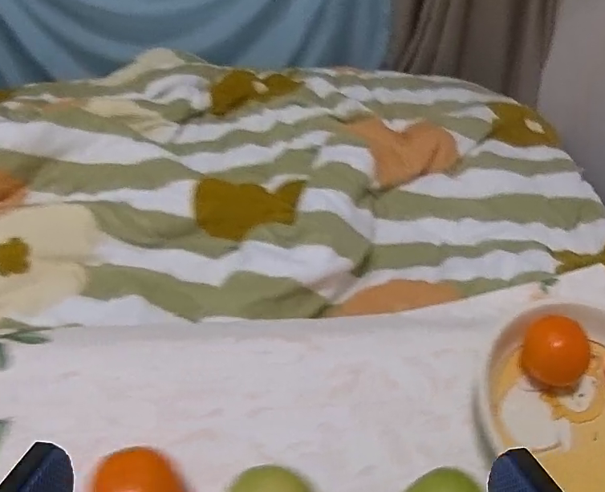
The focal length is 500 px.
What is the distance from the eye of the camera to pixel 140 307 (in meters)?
0.619

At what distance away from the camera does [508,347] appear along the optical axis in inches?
13.97

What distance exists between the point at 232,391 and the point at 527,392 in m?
0.223

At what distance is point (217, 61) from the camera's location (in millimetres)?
1454

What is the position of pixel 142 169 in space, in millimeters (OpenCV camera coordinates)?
(-278, -138, 830)

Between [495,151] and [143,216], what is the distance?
0.700m

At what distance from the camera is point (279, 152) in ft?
3.025

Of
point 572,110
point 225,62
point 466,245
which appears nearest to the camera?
point 466,245

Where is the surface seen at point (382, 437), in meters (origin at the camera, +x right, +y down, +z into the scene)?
(0.056, 0.129, 0.316)

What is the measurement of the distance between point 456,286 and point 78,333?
0.461 meters

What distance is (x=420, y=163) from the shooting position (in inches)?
35.61

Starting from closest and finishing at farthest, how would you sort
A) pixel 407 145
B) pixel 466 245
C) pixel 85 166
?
pixel 466 245
pixel 85 166
pixel 407 145

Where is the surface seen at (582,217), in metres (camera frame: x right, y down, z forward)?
(0.513, -0.066, 0.805)

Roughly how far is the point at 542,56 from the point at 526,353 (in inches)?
47.83

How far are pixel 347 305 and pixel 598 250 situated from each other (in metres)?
0.461

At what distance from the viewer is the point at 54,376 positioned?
34.2 centimetres

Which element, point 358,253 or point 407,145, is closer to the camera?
point 358,253

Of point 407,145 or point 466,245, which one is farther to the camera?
point 407,145

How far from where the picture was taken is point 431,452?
0.308 m

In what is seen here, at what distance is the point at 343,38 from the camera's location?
4.791 ft

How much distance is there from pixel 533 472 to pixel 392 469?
0.232 metres

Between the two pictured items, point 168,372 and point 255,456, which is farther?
point 168,372

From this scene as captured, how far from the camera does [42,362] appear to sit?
35.3 cm
